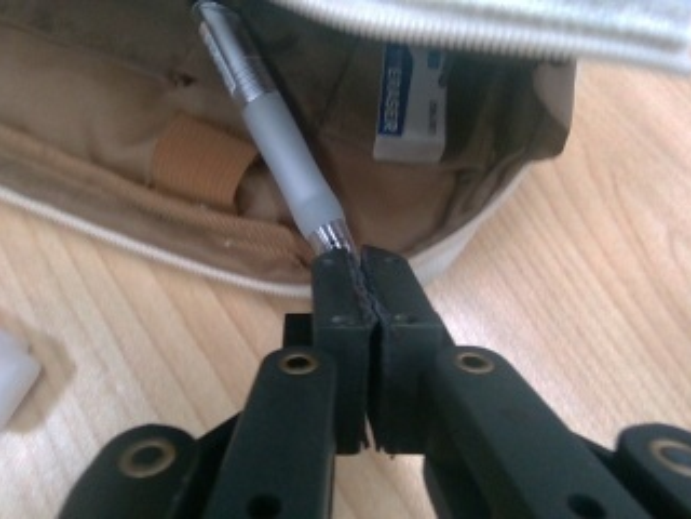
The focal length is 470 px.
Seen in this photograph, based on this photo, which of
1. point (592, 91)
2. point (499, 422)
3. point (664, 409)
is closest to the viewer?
point (499, 422)

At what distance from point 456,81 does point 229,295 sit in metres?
0.09

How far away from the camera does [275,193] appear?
0.12 m

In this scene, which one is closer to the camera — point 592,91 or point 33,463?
point 33,463

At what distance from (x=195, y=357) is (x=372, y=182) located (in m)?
0.07

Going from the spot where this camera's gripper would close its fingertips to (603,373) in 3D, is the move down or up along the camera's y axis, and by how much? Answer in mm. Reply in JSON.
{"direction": "down", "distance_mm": 22}

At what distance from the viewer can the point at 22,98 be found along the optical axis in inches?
5.22

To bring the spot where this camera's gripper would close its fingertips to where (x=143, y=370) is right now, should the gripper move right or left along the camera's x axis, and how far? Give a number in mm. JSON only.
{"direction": "left", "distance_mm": 54}

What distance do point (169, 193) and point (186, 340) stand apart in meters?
0.04

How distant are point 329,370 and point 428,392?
15mm

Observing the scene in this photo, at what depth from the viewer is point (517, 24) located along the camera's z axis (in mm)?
72

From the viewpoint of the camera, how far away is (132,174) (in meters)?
0.13

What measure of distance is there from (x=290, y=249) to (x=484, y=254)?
53mm

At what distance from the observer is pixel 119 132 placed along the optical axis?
5.11 inches

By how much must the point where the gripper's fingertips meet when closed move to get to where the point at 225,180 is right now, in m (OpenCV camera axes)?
(-0.032, -0.027, 0.006)

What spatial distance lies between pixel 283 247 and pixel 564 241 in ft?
0.25

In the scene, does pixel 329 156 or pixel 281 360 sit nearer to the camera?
pixel 281 360

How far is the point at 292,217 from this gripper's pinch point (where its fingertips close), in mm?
24

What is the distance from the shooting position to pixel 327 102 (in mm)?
136

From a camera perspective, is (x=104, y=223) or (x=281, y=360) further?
(x=104, y=223)

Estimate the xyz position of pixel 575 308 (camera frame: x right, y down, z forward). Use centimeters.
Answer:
(6.0, 1.3, 12.7)

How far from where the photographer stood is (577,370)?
12.2 cm

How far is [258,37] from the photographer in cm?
13.9

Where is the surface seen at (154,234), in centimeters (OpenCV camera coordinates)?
(-5.2, -0.7, 12.4)

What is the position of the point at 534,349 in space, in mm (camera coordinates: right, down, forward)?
(48, 23, 124)

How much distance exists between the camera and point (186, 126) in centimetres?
12.3

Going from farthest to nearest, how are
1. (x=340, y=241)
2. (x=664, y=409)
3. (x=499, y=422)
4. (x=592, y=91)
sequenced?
(x=592, y=91)
(x=664, y=409)
(x=340, y=241)
(x=499, y=422)
